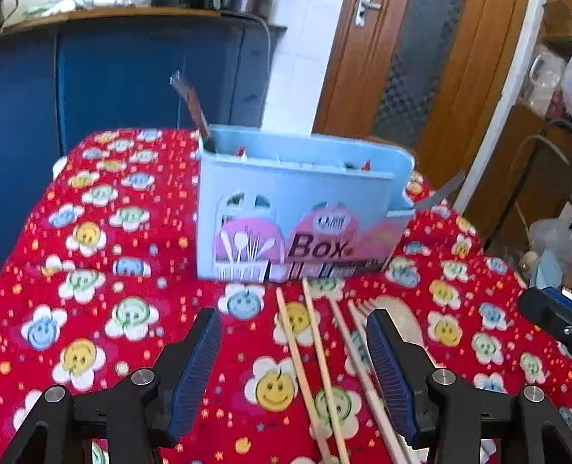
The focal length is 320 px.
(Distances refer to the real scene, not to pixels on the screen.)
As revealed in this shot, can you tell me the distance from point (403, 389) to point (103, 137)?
20.69 inches

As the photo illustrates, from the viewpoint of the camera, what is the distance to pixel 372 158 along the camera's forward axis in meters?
0.293

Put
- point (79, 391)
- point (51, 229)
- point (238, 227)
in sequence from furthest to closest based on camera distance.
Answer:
point (51, 229), point (238, 227), point (79, 391)

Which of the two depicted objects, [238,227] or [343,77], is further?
[343,77]

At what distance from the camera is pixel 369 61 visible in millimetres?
1348

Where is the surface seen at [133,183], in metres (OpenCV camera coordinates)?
(-0.182, -0.058, 0.345)

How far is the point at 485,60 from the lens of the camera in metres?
1.143

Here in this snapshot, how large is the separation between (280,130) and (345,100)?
0.410 metres

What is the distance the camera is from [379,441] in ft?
0.535

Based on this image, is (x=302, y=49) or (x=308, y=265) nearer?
(x=308, y=265)

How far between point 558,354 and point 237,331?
0.337 m

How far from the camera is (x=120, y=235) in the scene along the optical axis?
0.910ft

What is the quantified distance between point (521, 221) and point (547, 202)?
0.107 m

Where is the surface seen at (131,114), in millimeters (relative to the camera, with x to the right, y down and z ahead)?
(-428, -322, 764)

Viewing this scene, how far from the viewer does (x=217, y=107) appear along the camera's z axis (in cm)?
120.5

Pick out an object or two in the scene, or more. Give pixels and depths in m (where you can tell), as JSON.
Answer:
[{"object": "wooden door", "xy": [427, 34], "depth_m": 1.184}, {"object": "dark handle", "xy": [194, 106]}, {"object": "light blue utensil box", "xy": [298, 209], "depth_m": 0.230}, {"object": "red flowered tablecloth", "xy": [108, 291], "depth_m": 0.221}]

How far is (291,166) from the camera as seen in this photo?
0.208 metres

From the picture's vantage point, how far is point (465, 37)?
3.683 feet
